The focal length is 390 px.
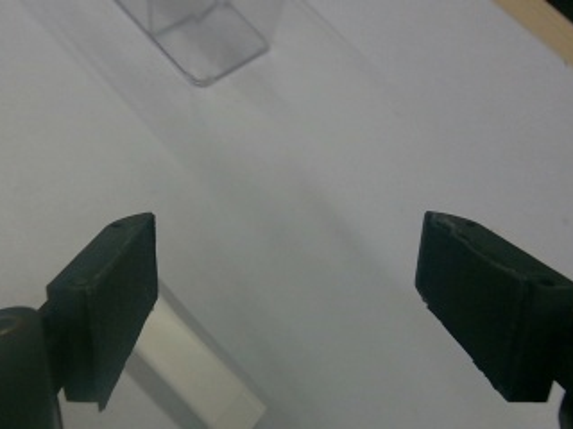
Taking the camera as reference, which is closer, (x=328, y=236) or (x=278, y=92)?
(x=328, y=236)

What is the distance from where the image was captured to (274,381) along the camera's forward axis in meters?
0.170

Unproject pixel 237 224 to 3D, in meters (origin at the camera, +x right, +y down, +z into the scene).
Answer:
(-0.024, 0.005, 0.190)

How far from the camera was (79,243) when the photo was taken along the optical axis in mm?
164

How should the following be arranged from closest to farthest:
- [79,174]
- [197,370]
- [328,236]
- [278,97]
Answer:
[197,370], [79,174], [328,236], [278,97]

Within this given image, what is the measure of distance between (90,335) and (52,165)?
0.141 meters

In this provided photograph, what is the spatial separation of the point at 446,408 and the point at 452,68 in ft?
0.696

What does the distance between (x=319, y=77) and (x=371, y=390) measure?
17.5 centimetres

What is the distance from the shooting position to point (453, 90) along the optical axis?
267 mm

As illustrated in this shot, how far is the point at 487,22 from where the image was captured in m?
0.302

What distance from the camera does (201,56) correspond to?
0.719 feet

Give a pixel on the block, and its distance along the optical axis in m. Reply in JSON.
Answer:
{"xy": [190, 370], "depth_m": 0.144}

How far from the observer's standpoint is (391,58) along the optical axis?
0.262 metres

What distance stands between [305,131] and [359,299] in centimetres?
9.6

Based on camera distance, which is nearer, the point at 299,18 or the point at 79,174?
the point at 79,174

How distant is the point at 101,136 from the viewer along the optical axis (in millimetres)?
185

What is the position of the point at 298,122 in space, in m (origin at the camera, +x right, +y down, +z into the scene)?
(0.006, -0.052, 0.222)

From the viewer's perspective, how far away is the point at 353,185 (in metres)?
0.218
